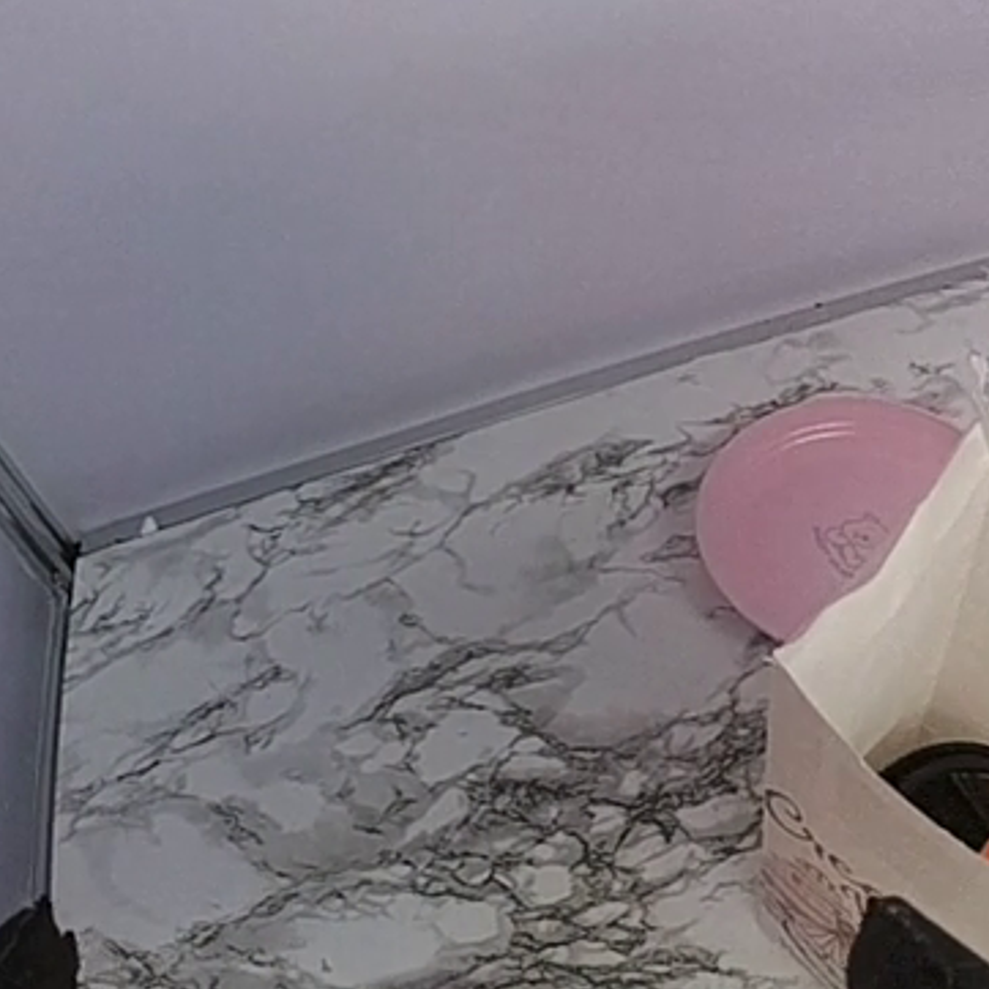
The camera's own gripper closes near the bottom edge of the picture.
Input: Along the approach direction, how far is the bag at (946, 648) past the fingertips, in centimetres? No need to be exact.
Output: Approx. 18 centimetres.
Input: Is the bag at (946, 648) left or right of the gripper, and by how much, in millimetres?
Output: 171 millimetres to the right or so.
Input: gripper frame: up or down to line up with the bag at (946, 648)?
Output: Move down.
